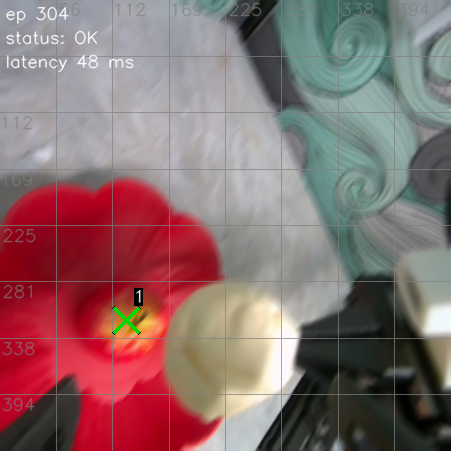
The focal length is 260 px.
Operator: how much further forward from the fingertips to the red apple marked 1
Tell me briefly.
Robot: Roughly 0.097 metres ahead of the tips.
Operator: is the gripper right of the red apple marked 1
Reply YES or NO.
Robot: YES
